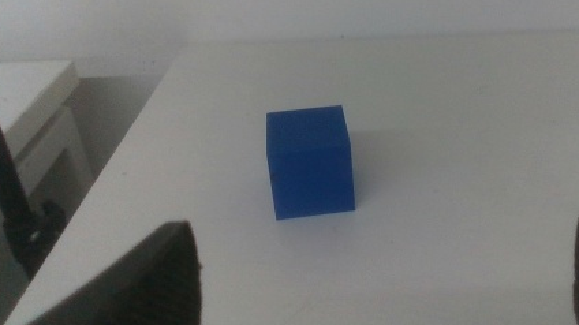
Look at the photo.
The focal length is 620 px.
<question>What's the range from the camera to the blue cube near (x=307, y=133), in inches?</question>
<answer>14.7</answer>
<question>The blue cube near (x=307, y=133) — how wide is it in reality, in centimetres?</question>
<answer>4.7</answer>
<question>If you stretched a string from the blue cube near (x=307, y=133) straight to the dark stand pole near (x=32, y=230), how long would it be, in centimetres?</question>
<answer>25.7</answer>
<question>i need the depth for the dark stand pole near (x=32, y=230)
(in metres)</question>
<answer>0.475</answer>
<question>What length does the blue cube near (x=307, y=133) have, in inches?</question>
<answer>2.6</answer>
